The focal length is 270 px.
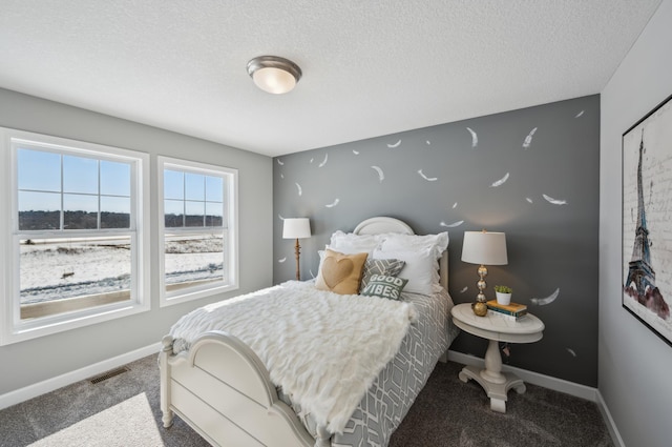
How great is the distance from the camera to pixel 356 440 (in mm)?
1085

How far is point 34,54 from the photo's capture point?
1.68 meters

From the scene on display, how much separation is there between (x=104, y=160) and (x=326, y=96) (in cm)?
233

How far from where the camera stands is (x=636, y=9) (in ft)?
4.41

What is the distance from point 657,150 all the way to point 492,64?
1.01 m

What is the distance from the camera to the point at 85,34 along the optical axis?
1506 millimetres

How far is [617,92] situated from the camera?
185cm

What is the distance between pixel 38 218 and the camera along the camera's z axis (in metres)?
2.34

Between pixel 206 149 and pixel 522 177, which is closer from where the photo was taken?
pixel 522 177

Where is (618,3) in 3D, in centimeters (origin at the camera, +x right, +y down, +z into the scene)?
(137, -106, 131)

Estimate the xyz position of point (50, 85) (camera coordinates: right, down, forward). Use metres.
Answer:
(-2.17, -1.05, 2.06)

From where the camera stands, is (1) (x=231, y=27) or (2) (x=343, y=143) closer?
(1) (x=231, y=27)

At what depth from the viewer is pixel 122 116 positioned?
105 inches

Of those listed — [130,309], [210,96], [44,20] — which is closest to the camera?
[44,20]

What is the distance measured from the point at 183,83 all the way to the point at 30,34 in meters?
0.76

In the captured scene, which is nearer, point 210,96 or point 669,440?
point 669,440

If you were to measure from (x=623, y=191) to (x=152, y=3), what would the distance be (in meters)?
2.82

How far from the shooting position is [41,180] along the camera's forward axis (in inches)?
93.4

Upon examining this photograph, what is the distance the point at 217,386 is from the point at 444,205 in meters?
2.53

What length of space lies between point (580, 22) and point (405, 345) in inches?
79.1

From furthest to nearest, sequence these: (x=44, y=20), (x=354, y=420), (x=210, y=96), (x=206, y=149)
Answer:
1. (x=206, y=149)
2. (x=210, y=96)
3. (x=44, y=20)
4. (x=354, y=420)

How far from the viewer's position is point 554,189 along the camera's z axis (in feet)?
7.72

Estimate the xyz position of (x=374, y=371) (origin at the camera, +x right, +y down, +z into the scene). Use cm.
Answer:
(18, 71, 130)
